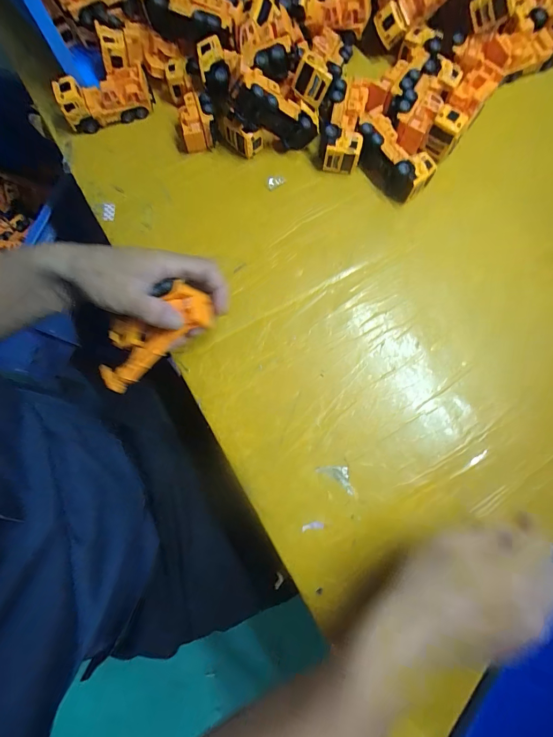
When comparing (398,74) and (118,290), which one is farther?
(398,74)

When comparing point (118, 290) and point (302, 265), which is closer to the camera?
point (118, 290)

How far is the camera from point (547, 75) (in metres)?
0.436

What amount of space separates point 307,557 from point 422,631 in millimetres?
120

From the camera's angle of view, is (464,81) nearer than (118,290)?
No

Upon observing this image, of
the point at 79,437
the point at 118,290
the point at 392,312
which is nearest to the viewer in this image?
the point at 118,290

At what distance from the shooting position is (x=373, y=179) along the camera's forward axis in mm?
402

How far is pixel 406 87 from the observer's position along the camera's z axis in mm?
392

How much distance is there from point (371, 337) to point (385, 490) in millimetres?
160

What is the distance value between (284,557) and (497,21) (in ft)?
2.031

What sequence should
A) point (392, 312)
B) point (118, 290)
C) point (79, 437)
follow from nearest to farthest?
1. point (118, 290)
2. point (79, 437)
3. point (392, 312)

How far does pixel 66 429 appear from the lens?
0.339 meters

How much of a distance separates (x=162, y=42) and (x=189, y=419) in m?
0.445

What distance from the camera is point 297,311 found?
1.269ft

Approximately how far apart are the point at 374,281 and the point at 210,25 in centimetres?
31.6

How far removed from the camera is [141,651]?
17.13 inches

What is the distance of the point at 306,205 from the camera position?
0.409m

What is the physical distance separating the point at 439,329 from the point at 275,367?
0.608ft

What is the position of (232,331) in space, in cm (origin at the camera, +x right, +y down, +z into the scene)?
(-4.7, -4.0, 37.8)

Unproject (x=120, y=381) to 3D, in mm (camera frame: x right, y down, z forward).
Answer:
(-147, 12, 330)

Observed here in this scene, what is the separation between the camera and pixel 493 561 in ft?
0.824

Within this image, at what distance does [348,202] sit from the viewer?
0.408 meters

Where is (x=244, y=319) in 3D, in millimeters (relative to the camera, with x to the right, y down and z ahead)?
(-35, -54, 382)
